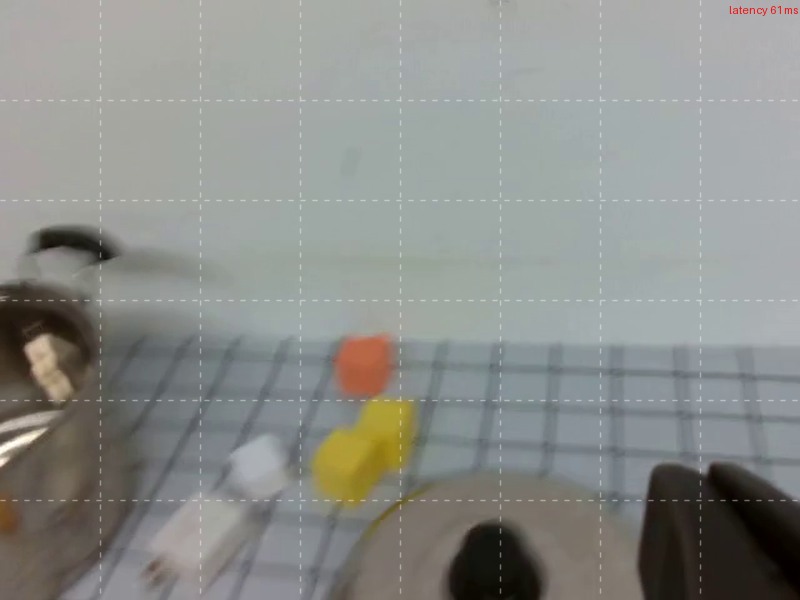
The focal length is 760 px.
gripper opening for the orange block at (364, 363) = 5.0 centimetres
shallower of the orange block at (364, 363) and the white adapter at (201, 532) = The white adapter
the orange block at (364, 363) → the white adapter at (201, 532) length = 18.3 centimetres
